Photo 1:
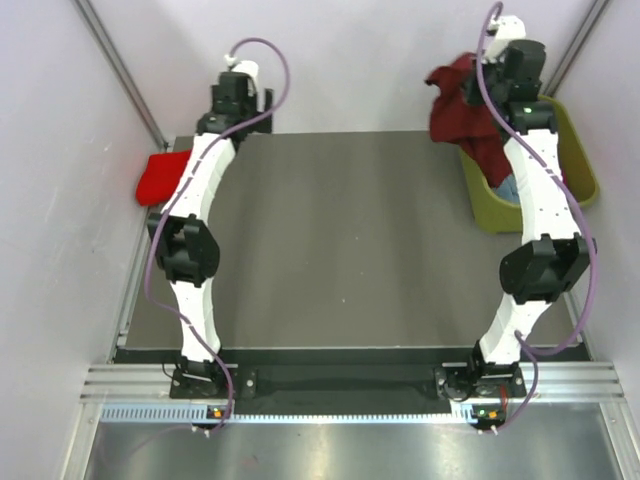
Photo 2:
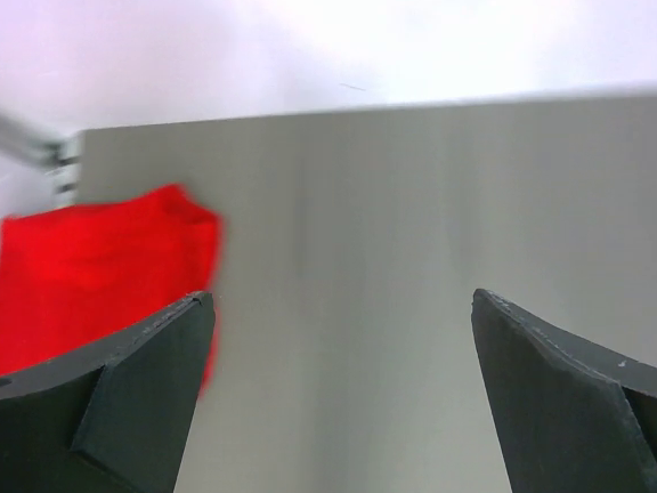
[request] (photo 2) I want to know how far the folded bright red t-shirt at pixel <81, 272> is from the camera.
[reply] Approximately 0.403 m.
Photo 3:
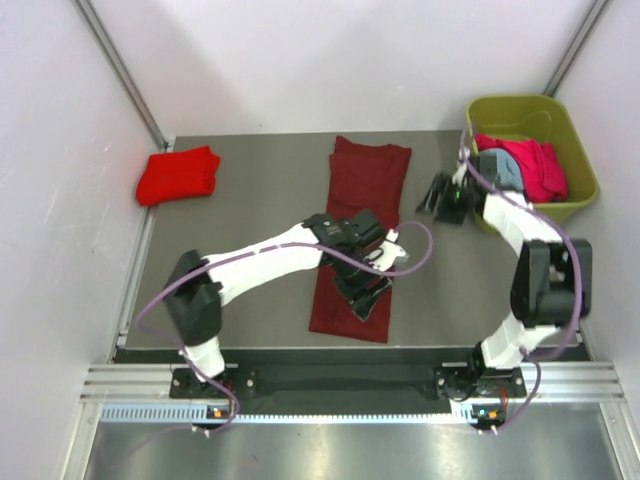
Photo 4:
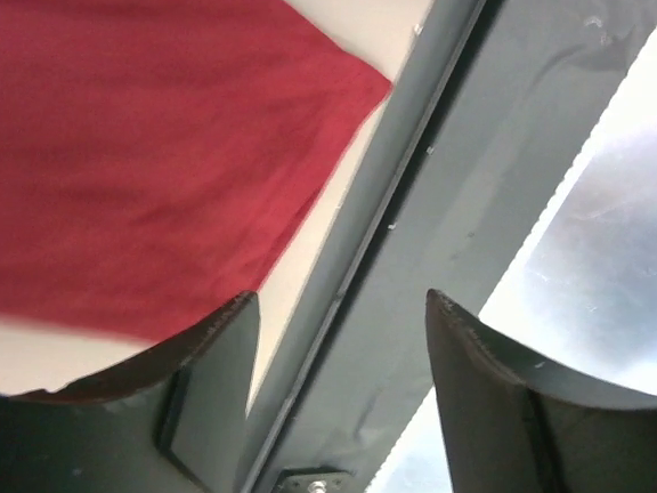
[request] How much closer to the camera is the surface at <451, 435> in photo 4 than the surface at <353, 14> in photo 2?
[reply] 0.181 m.
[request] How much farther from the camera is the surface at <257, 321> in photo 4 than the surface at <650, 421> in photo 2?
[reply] 0.083 m.
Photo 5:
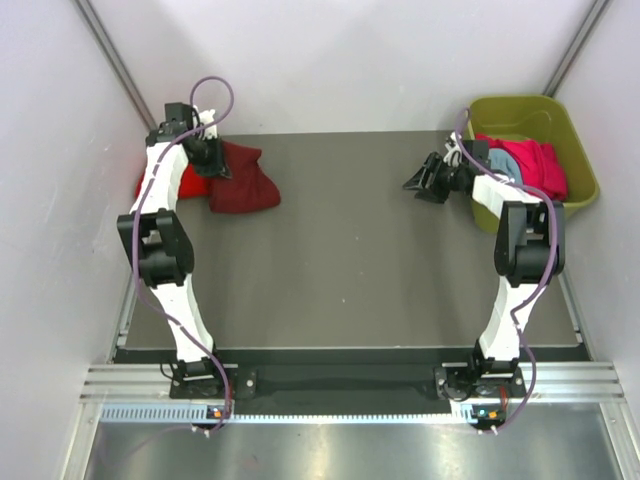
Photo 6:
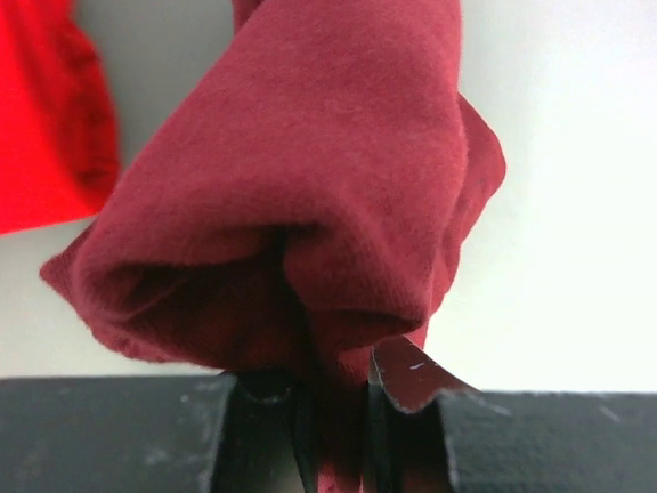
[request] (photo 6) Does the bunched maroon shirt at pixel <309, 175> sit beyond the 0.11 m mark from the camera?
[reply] No.
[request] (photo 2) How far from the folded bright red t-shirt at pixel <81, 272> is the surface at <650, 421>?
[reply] Approximately 0.434 m.
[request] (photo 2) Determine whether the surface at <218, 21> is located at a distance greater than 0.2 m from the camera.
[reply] Yes.
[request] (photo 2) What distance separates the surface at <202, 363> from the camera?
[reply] Approximately 0.140 m.
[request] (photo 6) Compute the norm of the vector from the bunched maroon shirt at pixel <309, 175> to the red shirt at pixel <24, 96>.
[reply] Approximately 0.172 m.
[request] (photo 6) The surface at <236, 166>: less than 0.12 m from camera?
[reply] Yes.
